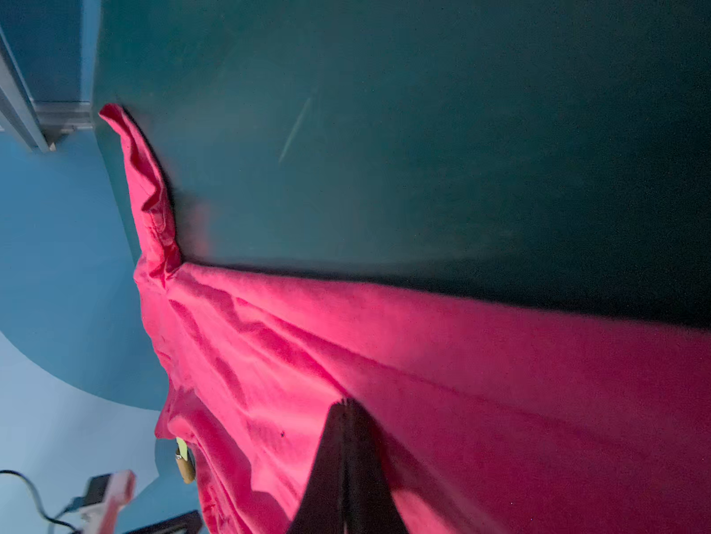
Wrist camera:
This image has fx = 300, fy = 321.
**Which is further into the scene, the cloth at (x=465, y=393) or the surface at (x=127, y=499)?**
surface at (x=127, y=499)

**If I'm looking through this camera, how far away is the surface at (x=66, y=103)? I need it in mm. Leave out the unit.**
407

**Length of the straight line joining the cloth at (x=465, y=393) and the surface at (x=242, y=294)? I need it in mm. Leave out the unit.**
107

